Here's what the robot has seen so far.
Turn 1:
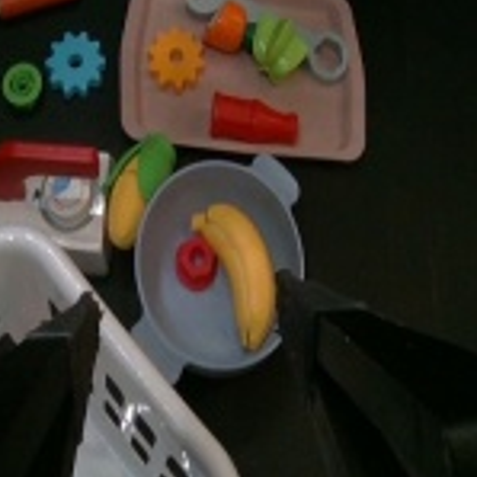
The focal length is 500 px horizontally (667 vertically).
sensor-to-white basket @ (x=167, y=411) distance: 9.9 in
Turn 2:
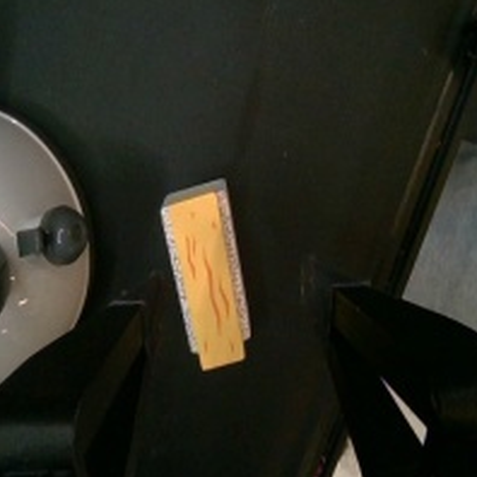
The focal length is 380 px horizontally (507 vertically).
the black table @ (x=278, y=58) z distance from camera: 8.4 in
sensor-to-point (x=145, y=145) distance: 8.8 in
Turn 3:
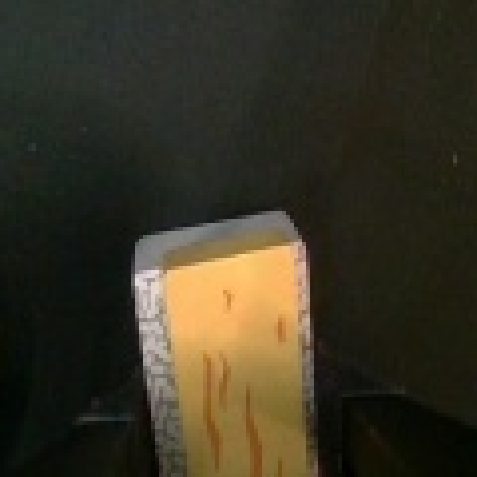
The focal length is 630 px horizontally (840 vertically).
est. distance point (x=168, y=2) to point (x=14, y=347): 3.0 in
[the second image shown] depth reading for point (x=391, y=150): 9.0 in
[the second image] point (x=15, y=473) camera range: 2.7 in
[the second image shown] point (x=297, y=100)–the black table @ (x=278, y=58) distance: 0.8 in
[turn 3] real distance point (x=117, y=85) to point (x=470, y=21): 3.4 in
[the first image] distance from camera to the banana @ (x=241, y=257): 14.7 in
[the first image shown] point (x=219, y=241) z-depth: 15.2 in
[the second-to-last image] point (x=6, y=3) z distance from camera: 8.0 in
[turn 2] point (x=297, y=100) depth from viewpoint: 8.6 in
